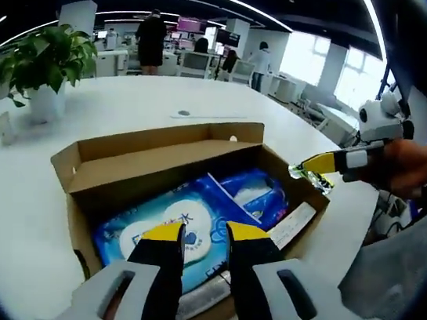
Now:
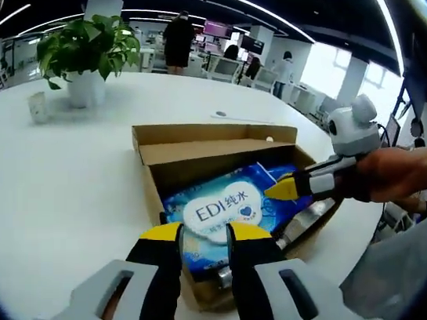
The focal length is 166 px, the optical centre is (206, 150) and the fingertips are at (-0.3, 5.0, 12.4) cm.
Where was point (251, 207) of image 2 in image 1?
[197, 233]
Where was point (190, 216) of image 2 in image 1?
[126, 245]
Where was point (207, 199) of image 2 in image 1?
[145, 224]
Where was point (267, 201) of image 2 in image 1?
[222, 222]
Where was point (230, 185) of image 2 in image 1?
[173, 205]
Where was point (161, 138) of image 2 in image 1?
[107, 151]
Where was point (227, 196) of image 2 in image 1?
[167, 220]
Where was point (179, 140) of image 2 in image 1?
[129, 151]
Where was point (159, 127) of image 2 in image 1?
[106, 139]
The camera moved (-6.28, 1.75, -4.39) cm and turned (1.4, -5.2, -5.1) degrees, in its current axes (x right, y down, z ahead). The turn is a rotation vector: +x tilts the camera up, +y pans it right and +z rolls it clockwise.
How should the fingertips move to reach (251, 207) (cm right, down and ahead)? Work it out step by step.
In image 1: (197, 233)
Lens distortion: too large to triangulate
Depth ≈ 20.6 cm
Right of the camera ≈ 6.0 cm
Down from the camera ≈ 7.6 cm
From the fingertips = (right, down, depth) - fingertips = (6.0, 7.6, 20.6) - (-0.3, 5.0, 12.4) = (6.3, 2.6, 8.2) cm
Is that point where the fingertips would close? no
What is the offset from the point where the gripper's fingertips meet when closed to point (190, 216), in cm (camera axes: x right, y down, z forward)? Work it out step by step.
In image 1: (126, 245)
Lens distortion: too large to triangulate
Depth ≈ 19.1 cm
Right of the camera ≈ -1.9 cm
Down from the camera ≈ 8.1 cm
From the fingertips = (right, down, depth) - fingertips = (-1.9, 8.1, 19.1) - (-0.3, 5.0, 12.4) = (-1.6, 3.1, 6.7) cm
Is that point where the fingertips would close? no
